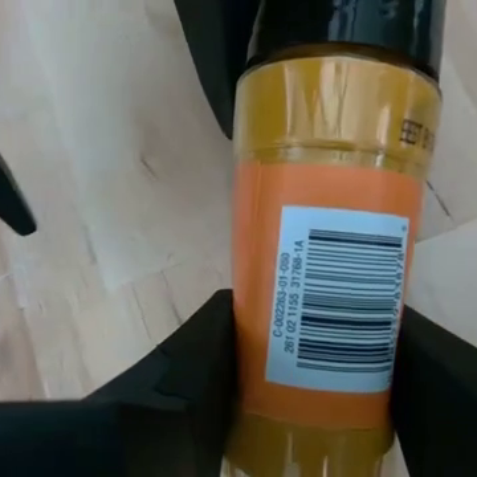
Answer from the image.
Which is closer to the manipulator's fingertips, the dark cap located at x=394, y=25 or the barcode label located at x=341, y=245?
The barcode label
